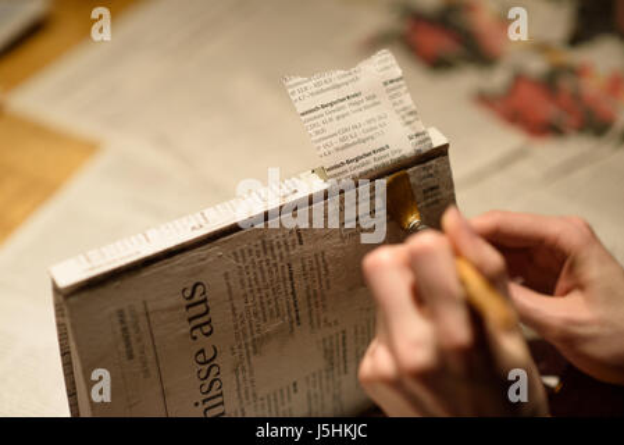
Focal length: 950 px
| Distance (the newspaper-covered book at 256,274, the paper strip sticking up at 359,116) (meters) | 0.06 |
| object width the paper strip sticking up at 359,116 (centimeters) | 5 |
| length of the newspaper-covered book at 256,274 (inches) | 6 |
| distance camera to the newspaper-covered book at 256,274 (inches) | 13 |
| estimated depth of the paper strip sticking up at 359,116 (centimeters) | 32 |
